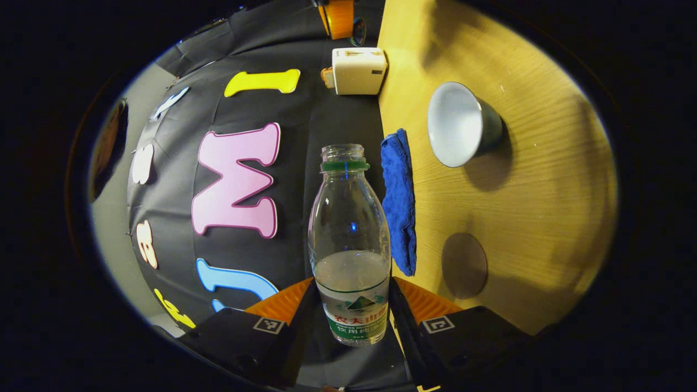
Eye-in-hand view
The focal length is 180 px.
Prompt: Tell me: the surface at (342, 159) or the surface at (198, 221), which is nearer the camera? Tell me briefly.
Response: The surface at (342, 159) is closer.

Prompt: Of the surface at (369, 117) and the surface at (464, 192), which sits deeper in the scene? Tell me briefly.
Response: The surface at (369, 117) is further.

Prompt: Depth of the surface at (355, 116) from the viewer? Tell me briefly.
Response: Maybe 50.0 centimetres.

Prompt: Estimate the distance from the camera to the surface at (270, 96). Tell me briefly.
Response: Roughly 46.5 centimetres.

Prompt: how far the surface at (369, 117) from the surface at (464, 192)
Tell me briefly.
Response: The distance is about 43.8 centimetres.

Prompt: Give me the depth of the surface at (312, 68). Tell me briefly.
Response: The depth is 49.7 centimetres.

